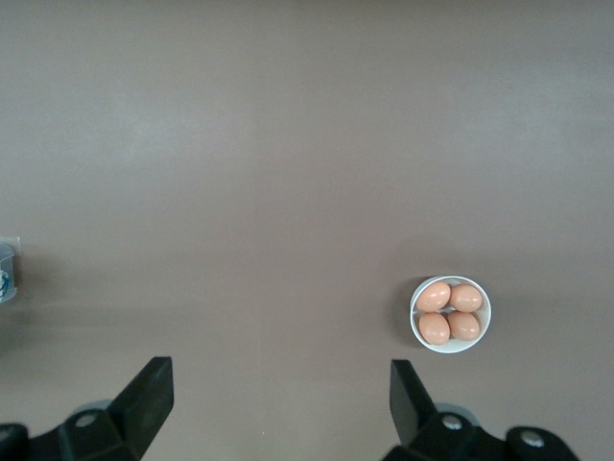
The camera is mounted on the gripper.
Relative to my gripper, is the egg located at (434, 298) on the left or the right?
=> right
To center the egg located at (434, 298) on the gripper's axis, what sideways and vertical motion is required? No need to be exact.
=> 20 cm to the right and 8 cm down
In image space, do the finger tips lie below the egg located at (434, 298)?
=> yes
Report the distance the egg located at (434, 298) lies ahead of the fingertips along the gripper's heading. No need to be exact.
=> 37 cm
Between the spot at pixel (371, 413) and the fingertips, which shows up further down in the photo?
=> the spot at pixel (371, 413)
